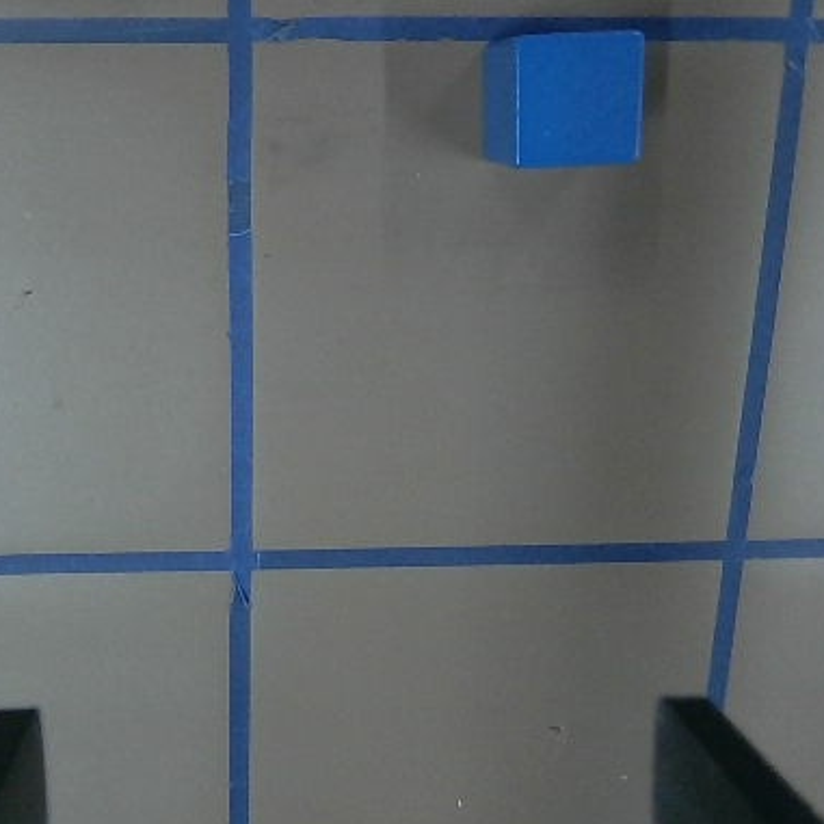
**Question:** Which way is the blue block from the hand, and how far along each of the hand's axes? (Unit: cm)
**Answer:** 9.9 centimeters to the right; 13.4 centimeters up; 23.8 centimeters forward

